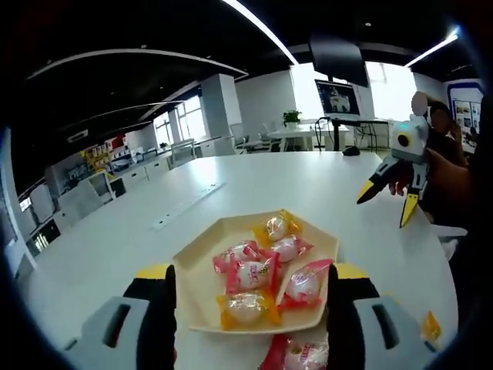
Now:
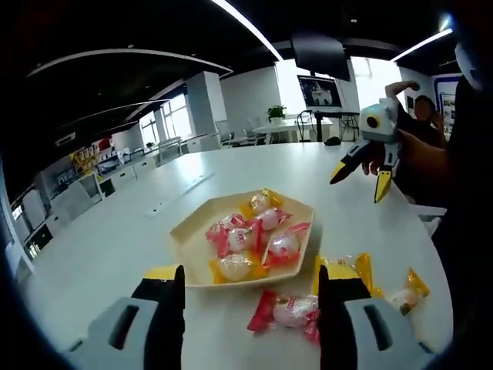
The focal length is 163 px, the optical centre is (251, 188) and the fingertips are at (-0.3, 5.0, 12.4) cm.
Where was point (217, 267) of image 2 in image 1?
[225, 305]
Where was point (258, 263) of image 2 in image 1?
[272, 305]
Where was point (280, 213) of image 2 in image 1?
[300, 243]
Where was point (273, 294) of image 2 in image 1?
[285, 337]
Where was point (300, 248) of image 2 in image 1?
[320, 290]
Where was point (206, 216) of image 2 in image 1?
[216, 238]
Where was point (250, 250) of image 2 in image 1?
[264, 289]
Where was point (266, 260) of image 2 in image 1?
[282, 301]
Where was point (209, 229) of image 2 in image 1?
[218, 256]
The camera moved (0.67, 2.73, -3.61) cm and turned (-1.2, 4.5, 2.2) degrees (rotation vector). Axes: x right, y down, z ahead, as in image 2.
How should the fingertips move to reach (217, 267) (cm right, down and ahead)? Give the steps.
Match in image 1: (225, 305)
Lens distortion: too large to triangulate
Depth: about 16.1 cm
Right of the camera: about -3.7 cm
Down from the camera: about 8.7 cm
From the fingertips = (right, down, depth) - fingertips = (-3.7, 8.7, 16.1) - (-0.3, 5.0, 12.4) = (-3.4, 3.7, 3.7) cm
Would the fingertips close on that exact spot? no
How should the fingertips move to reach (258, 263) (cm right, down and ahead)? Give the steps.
Match in image 1: (272, 305)
Lens distortion: too large to triangulate
Depth: about 16.1 cm
Right of the camera: about 0.7 cm
Down from the camera: about 8.0 cm
From the fingertips = (right, down, depth) - fingertips = (0.7, 8.0, 16.1) - (-0.3, 5.0, 12.4) = (1.0, 3.0, 3.7) cm
Would the fingertips close on that exact spot? no
